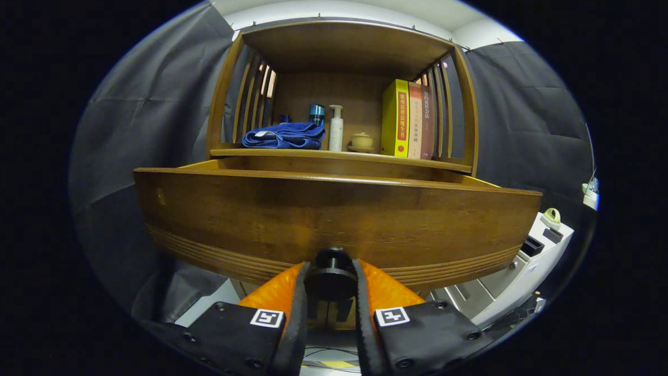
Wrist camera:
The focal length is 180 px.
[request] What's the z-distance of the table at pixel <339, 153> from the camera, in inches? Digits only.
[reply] 12.4
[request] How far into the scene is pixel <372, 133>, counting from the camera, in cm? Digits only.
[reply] 64.4
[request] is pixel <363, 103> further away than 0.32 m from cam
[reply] yes
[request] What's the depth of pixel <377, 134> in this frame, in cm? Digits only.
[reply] 64.4
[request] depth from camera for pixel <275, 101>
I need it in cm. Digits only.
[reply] 63.1
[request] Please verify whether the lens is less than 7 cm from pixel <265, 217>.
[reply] no
